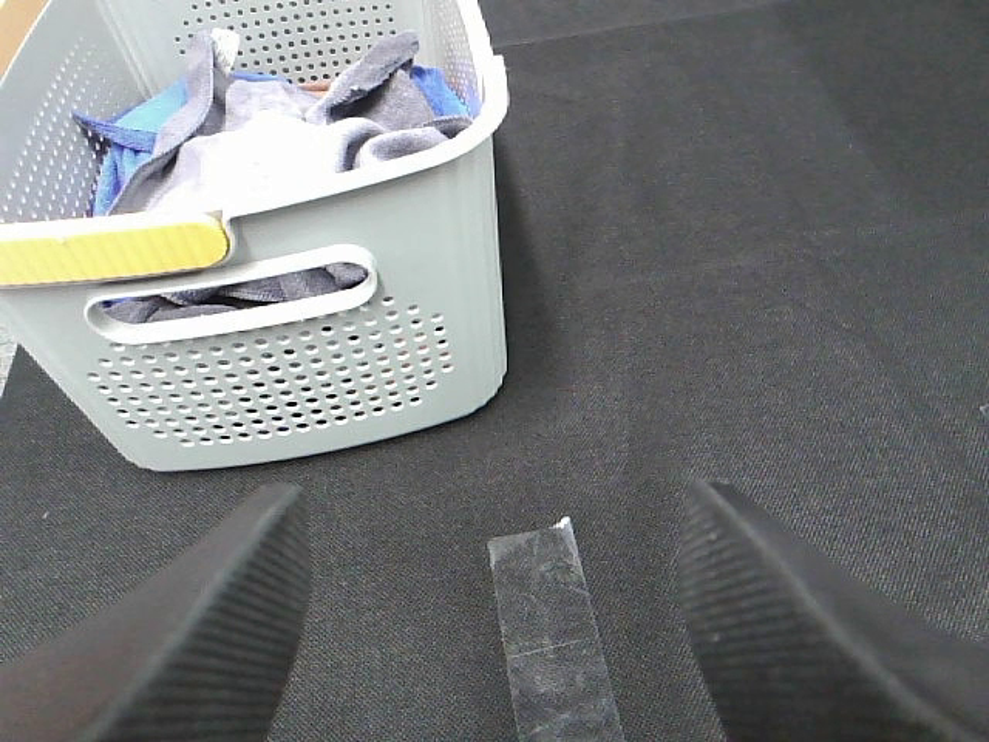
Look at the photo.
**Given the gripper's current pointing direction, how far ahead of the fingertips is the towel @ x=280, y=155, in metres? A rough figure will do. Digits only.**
0.33

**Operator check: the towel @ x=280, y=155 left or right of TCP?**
left

